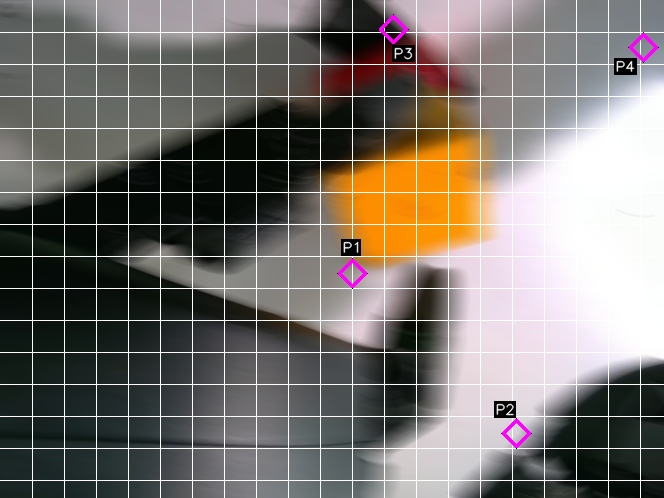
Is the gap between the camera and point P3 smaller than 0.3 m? yes
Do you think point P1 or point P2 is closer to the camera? point P1
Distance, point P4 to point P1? ~0.215 m
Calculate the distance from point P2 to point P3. ~0.487 m
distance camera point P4 ~0.213 m
